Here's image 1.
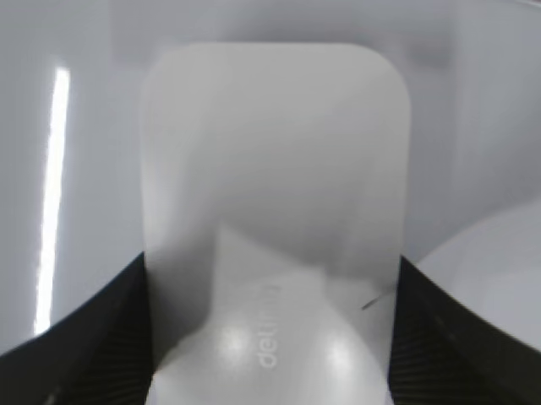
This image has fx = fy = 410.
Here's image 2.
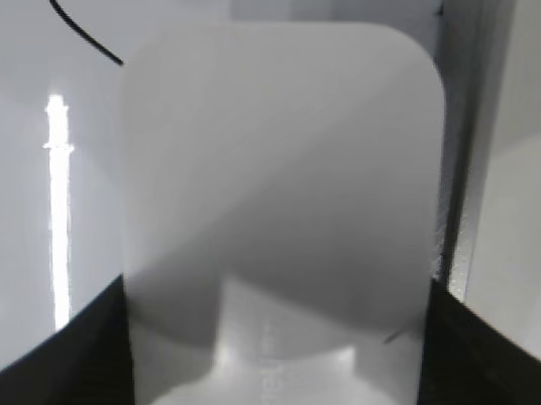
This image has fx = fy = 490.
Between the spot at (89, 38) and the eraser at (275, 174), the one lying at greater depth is the spot at (89, 38).
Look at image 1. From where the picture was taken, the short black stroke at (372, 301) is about 10 cm away.
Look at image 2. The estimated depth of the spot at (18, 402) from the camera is 7 cm.
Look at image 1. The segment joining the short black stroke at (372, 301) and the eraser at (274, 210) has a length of 3 cm.
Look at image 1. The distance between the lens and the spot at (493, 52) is 11 cm.
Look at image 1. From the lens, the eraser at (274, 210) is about 10 cm away.
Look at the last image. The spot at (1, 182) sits 17 cm from the camera.
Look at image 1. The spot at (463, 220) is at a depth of 12 cm.
